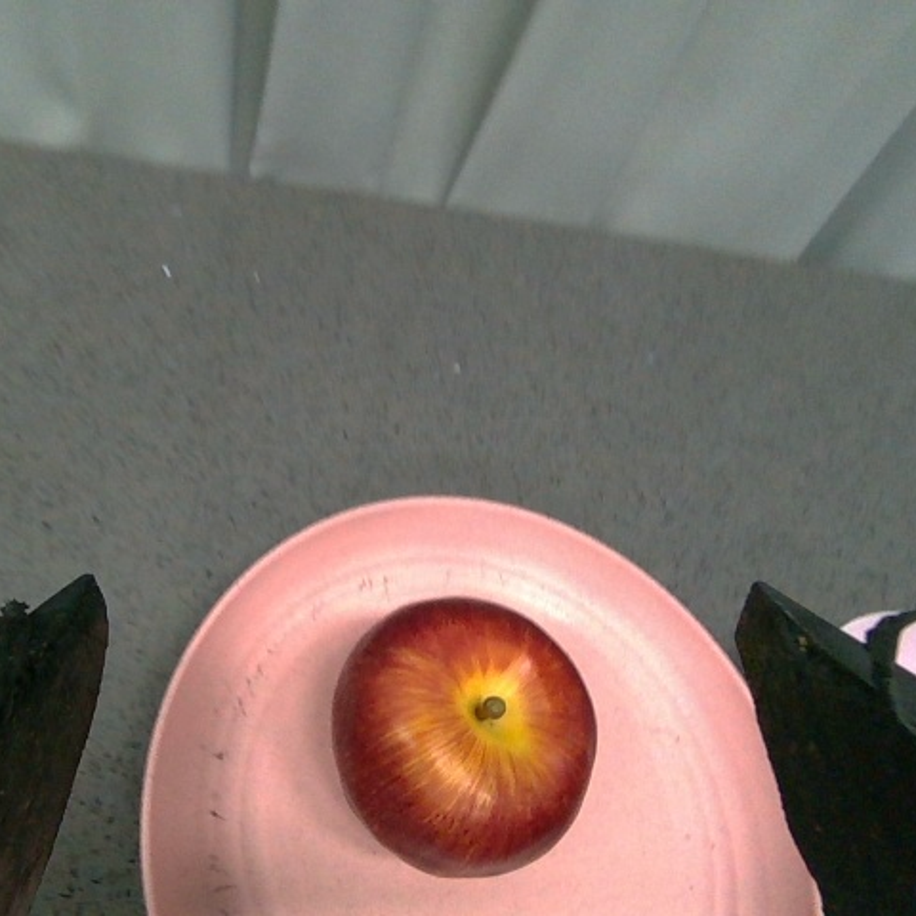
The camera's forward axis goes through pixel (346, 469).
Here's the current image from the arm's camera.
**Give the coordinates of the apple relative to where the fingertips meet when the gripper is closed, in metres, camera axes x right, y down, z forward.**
(0.022, 0.052, 0.106)

